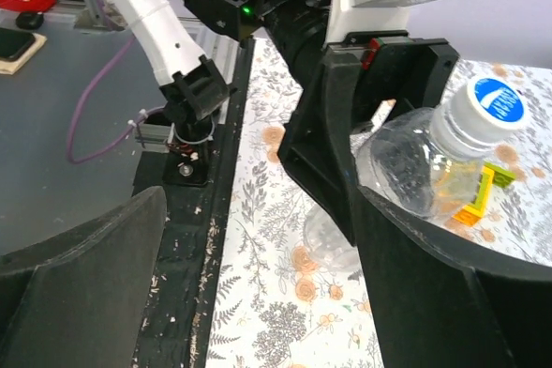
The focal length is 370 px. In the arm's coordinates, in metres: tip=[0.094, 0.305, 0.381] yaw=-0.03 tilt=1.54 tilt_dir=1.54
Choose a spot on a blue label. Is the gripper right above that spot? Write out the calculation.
Blue label: at (501, 102)
Where the gripper would land: (241, 352)
Gap right in the image ~ 0.103 m
Gap up in the image ~ 0.035 m
Image right, in the arm's axes = (cos(yaw), sin(yaw)) = (cos(-0.03), sin(-0.03)) = (1.000, -0.030)
Image up, in the arm's axes = (-sin(yaw), cos(yaw)) = (0.030, 1.000)
Move = gap right * image right + gap up * image up = 0.103 * (1.000, -0.030) + 0.035 * (0.030, 1.000) = (0.104, 0.032) m
Goal = tip + move = (0.094, 0.305) + (0.104, 0.032) = (0.198, 0.337) m
Length of the move = sqrt(0.104**2 + 0.032**2) = 0.109 m
Lined up (within 0.02 m)? 0.109 >= 0.02, so no
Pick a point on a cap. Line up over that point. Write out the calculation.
Cap: at (484, 112)
Where the gripper would land: (241, 352)
Gap right in the image ~ 0.094 m
Gap up in the image ~ 0.030 m
Image right, in the arm's axes = (cos(yaw), sin(yaw)) = (cos(-0.03), sin(-0.03)) = (1.000, -0.030)
Image up, in the arm's axes = (-sin(yaw), cos(yaw)) = (0.030, 1.000)
Move = gap right * image right + gap up * image up = 0.094 * (1.000, -0.030) + 0.030 * (0.030, 1.000) = (0.095, 0.027) m
Goal = tip + move = (0.094, 0.305) + (0.095, 0.027) = (0.189, 0.332) m
Length of the move = sqrt(0.095**2 + 0.027**2) = 0.099 m
Lined up before the move (within 0.02 m)? 0.099 >= 0.02, so no
